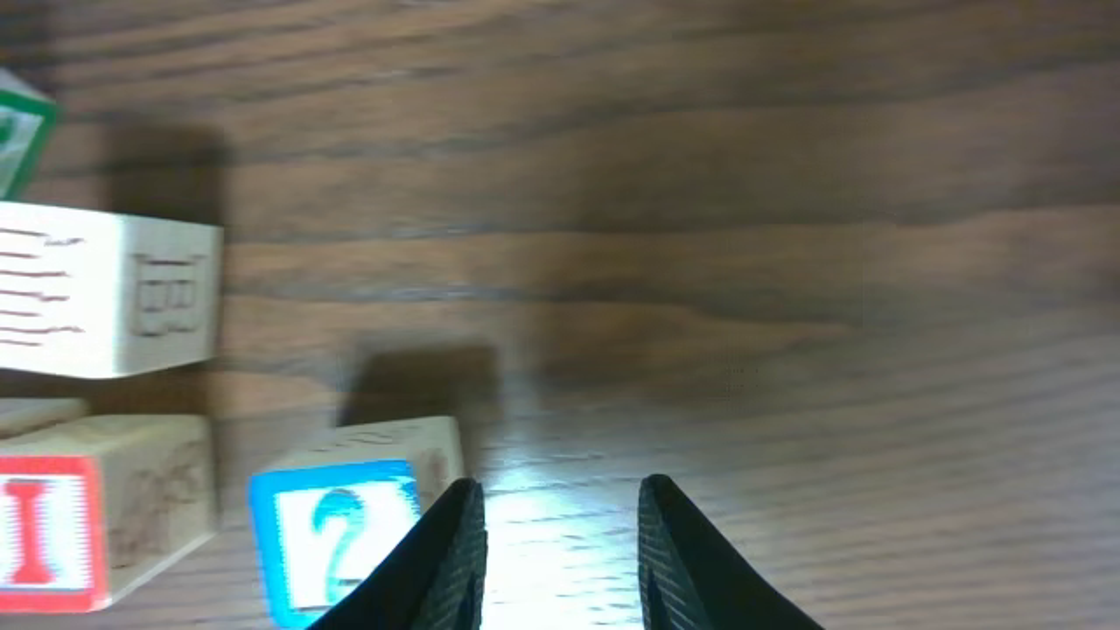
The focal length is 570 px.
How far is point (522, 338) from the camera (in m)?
0.123
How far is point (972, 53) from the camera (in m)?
0.113
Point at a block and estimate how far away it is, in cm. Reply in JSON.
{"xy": [107, 273], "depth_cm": 9.8}
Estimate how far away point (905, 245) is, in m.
0.116
